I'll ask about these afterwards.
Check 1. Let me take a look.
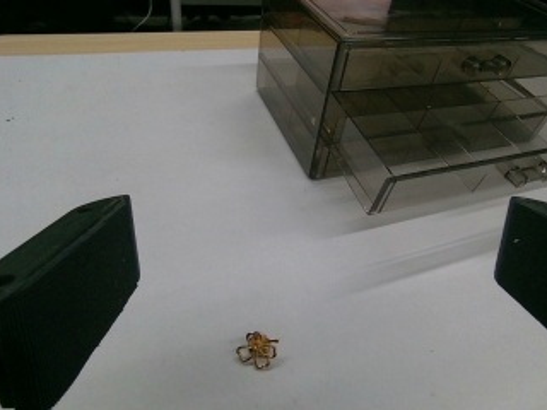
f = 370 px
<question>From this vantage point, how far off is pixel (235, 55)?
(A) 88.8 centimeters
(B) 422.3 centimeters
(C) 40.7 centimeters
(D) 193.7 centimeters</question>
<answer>(C) 40.7 centimeters</answer>
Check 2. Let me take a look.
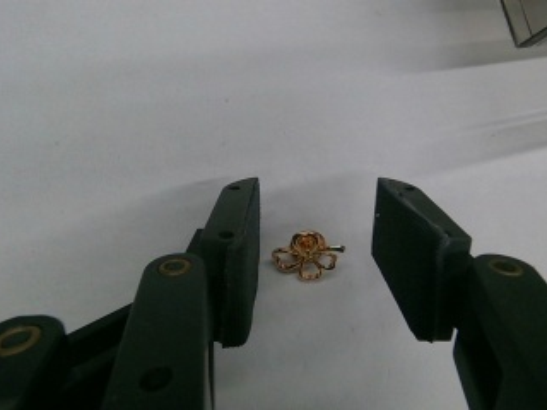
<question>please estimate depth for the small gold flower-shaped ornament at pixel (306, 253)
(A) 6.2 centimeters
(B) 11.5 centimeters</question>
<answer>(B) 11.5 centimeters</answer>
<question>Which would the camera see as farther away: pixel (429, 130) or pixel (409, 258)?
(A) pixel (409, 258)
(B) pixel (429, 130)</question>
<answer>(B) pixel (429, 130)</answer>
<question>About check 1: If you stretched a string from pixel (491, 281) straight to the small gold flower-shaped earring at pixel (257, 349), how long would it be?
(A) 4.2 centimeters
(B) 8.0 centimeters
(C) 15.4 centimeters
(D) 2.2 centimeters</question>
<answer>(C) 15.4 centimeters</answer>
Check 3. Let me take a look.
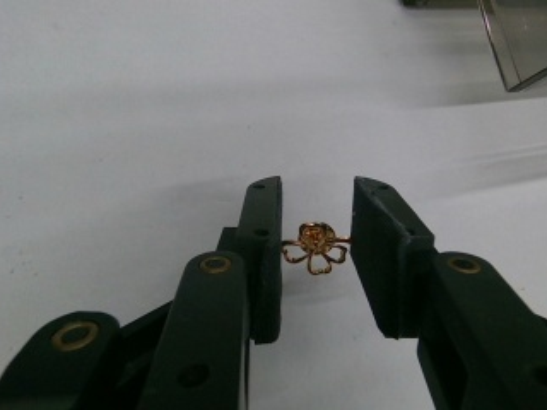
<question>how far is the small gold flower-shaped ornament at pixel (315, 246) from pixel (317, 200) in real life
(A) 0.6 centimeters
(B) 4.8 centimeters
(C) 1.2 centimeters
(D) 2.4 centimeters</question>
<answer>(B) 4.8 centimeters</answer>
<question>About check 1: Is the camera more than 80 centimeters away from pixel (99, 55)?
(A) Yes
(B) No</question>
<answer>(B) No</answer>
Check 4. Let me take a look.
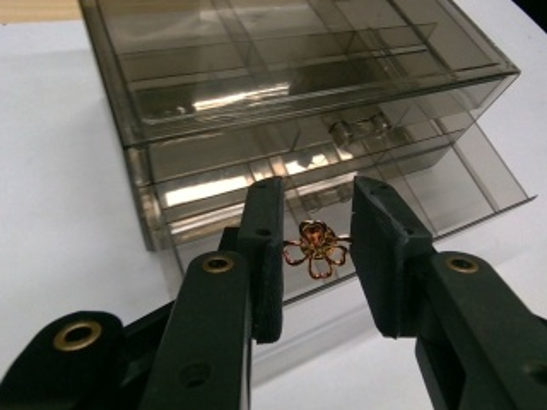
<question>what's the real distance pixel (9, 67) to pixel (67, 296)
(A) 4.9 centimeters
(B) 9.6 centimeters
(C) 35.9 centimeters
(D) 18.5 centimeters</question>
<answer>(D) 18.5 centimeters</answer>
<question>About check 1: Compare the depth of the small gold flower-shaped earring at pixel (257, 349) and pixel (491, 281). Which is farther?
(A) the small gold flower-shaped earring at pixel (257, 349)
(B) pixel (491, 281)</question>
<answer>(B) pixel (491, 281)</answer>
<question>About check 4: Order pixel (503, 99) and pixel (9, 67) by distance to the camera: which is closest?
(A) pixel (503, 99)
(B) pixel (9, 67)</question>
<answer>(B) pixel (9, 67)</answer>
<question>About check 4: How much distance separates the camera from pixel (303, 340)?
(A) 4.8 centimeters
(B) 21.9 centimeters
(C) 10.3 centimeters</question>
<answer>(B) 21.9 centimeters</answer>
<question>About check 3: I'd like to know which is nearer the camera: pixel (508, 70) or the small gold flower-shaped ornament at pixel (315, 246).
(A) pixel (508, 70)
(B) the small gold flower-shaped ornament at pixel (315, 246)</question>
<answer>(B) the small gold flower-shaped ornament at pixel (315, 246)</answer>
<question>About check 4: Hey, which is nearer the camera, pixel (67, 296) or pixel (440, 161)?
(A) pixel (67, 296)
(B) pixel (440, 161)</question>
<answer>(A) pixel (67, 296)</answer>
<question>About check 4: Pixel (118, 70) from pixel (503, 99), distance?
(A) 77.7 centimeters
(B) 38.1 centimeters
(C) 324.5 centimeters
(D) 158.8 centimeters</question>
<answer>(B) 38.1 centimeters</answer>
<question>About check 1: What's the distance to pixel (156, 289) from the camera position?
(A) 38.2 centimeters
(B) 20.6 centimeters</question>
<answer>(B) 20.6 centimeters</answer>
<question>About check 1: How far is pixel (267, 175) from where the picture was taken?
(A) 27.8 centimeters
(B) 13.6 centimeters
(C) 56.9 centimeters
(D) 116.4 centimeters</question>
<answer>(A) 27.8 centimeters</answer>
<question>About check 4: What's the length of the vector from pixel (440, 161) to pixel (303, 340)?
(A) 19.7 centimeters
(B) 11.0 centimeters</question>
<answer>(A) 19.7 centimeters</answer>
